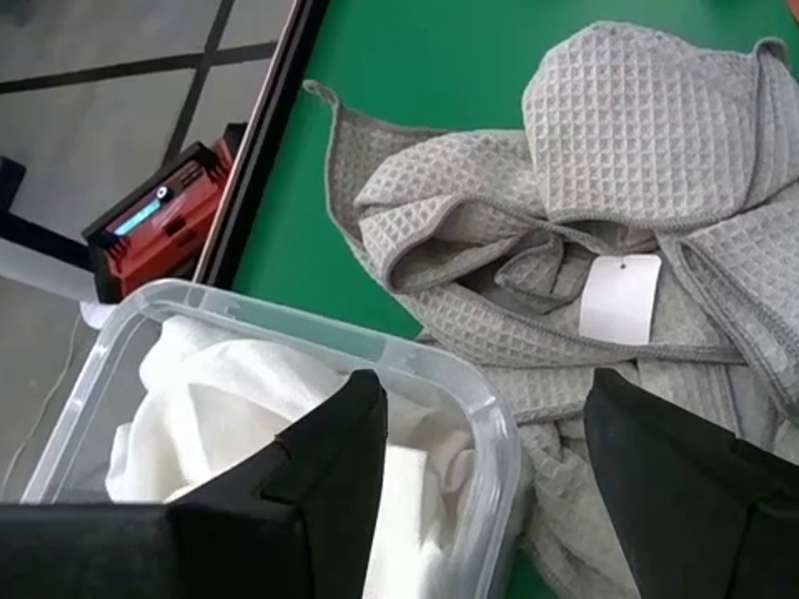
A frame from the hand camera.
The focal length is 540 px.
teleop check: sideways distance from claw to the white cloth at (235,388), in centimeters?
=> Left by 7.9cm
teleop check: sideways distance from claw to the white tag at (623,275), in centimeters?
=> Right by 8.5cm
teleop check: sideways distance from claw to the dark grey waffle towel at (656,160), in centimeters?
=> Right by 10.0cm
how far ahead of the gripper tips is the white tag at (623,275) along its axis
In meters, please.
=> 0.166m
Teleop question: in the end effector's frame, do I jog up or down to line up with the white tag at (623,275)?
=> Down
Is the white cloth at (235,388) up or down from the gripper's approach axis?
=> Down
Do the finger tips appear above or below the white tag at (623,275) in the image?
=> Below
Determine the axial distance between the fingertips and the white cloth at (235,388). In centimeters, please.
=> 6.8cm
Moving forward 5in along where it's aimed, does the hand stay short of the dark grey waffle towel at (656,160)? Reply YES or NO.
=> YES
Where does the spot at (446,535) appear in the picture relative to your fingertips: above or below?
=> Below
